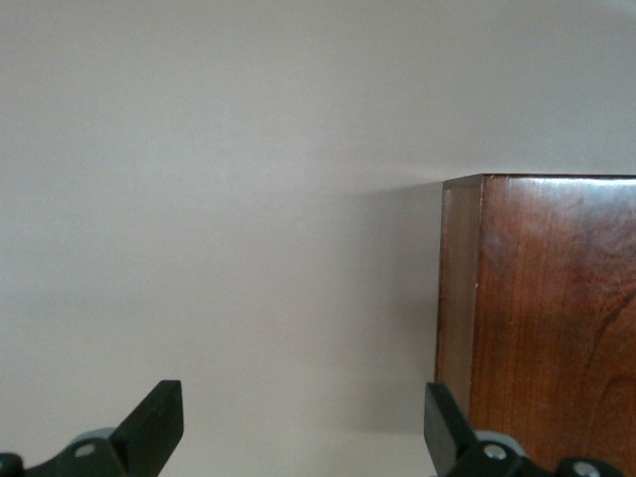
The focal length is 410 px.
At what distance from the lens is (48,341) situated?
71.6cm

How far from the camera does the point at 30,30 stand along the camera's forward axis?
667mm

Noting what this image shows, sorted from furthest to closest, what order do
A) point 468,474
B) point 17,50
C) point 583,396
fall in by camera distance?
point 17,50 → point 583,396 → point 468,474

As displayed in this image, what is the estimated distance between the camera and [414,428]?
657 millimetres

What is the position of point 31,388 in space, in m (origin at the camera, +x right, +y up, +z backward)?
(-0.504, -0.263, -0.728)

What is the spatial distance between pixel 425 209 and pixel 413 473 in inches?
17.12

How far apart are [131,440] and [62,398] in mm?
761

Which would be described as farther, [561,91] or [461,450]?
[561,91]

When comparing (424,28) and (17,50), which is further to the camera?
(17,50)

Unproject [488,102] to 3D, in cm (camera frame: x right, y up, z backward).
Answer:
(24.9, 19.8, -59.7)

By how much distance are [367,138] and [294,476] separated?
0.57 metres

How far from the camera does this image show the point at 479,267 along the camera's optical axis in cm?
41.6

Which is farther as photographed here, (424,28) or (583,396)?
(424,28)

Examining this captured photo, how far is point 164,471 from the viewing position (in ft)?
2.35

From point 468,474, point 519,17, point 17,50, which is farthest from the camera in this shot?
point 17,50

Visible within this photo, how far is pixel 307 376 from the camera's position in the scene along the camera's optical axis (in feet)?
2.20

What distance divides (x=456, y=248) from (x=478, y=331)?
13.0 centimetres

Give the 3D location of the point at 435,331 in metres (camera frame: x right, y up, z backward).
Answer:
(0.183, -0.146, -0.637)

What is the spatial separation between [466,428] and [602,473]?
33 millimetres

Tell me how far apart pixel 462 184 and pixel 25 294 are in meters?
0.73

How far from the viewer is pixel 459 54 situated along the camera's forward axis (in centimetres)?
59.6

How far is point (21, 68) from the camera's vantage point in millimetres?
674

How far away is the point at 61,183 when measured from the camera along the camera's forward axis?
0.69 metres
